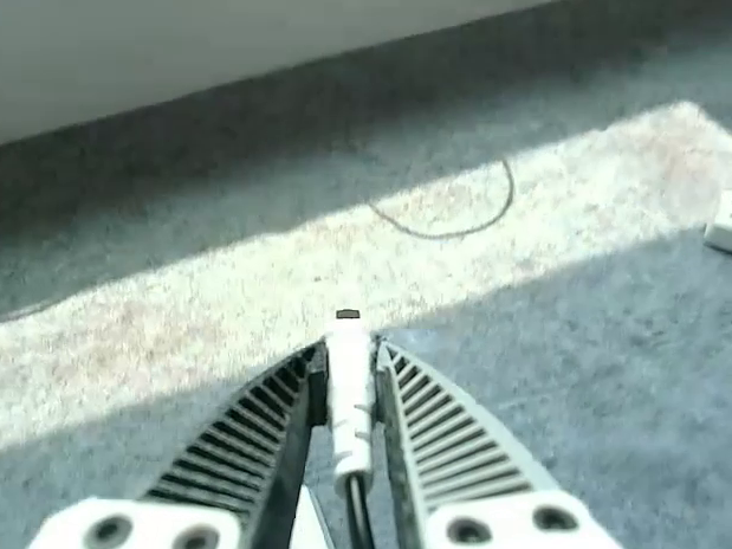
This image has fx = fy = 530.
Identify whichever of the white two-prong plug at (349, 389) and the spot at pixel (496, 212) lies farther from the camera.

the spot at pixel (496, 212)

which of the spot at pixel (367, 199) and the spot at pixel (250, 467) does the camera see from farther away

the spot at pixel (367, 199)

Of the spot at pixel (401, 323) and the spot at pixel (419, 388), which one is farther from the camera?

the spot at pixel (401, 323)

Estimate depth: the spot at pixel (78, 321). (Unit: centimetres)

approximately 32 cm

does the spot at pixel (660, 523) exceed 35 cm in distance from the camera
Reply YES or NO.

NO

If you measured straight from the spot at pixel (250, 467) to the white two-prong plug at (349, 389) with a ruler, what would you get? (Unit: centimetres)

approximately 4 cm

